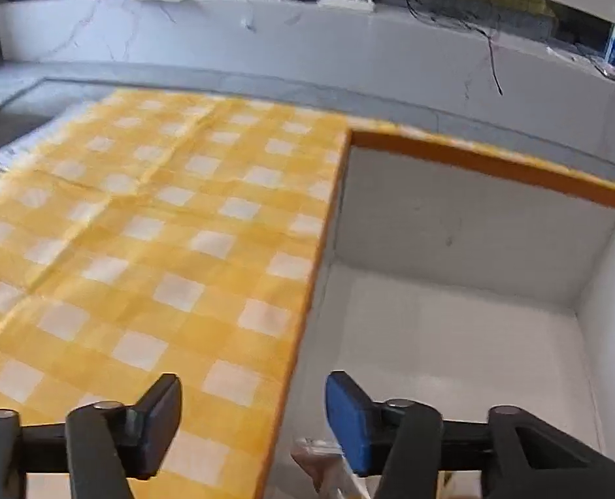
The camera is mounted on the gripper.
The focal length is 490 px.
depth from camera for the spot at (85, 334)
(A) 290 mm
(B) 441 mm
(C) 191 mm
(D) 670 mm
A
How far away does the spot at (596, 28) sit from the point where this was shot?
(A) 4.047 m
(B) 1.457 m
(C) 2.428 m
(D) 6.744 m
B
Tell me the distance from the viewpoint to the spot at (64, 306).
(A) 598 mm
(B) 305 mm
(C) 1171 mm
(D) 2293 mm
B
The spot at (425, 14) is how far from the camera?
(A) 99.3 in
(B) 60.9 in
B
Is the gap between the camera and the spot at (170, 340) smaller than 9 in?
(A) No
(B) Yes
A
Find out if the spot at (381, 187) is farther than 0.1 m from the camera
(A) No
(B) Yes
B
